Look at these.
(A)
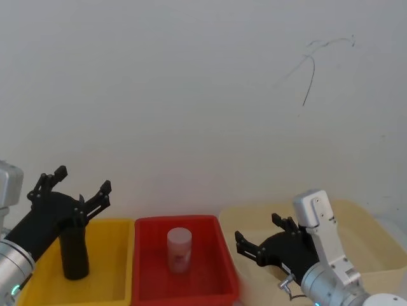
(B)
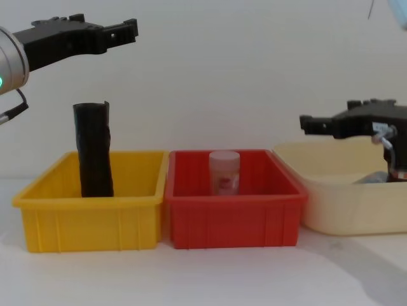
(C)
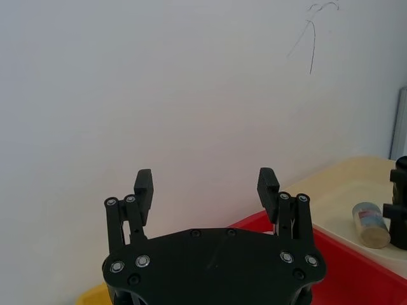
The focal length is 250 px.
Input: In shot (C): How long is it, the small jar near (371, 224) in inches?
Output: 3.7 inches
